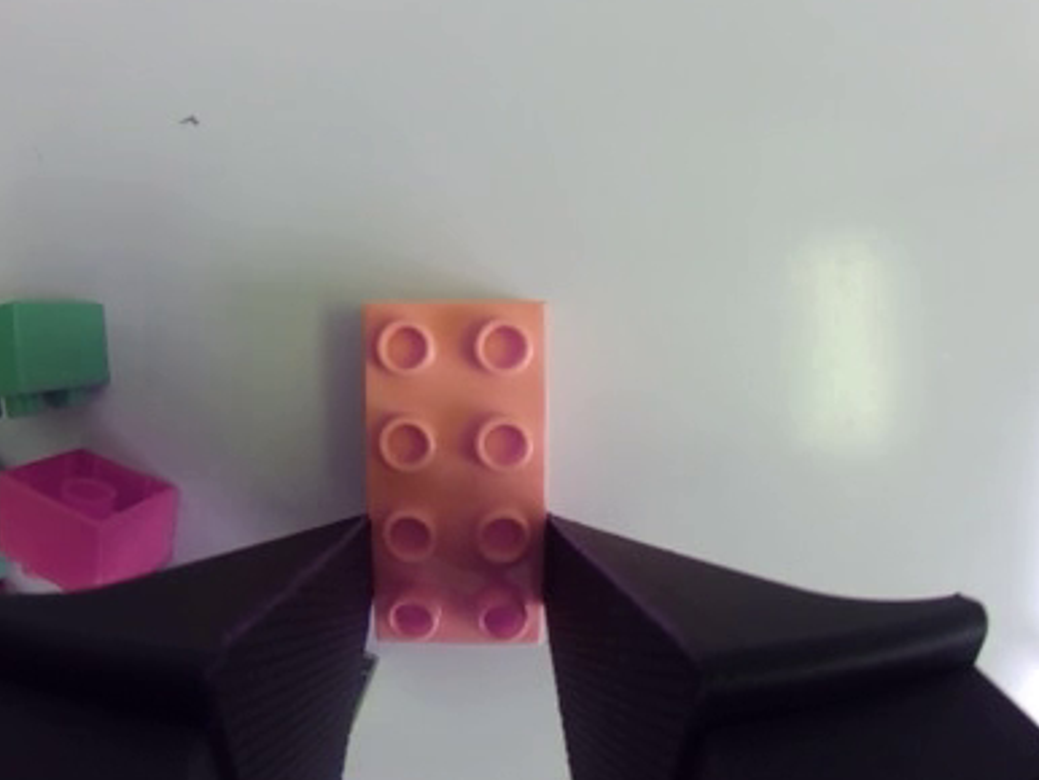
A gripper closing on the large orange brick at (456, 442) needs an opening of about 3.2 centimeters.
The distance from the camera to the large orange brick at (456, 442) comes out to 10.7 centimeters.
